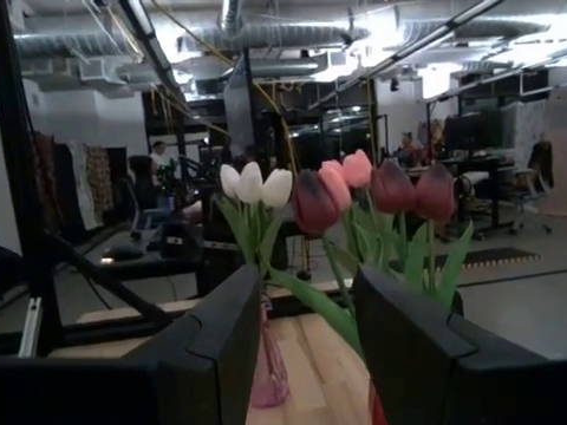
- hand lateral shift for the dark maroon tulip at (392, 189): 8 centimetres to the right
- the green leaf at (455, 260) offset from gripper (L/R): 13 centimetres to the right
- TCP approach distance the dark maroon tulip at (392, 189): 19 centimetres
- the green leaf at (455, 260) forward separation from fingertips along the gripper's axis: 17 centimetres
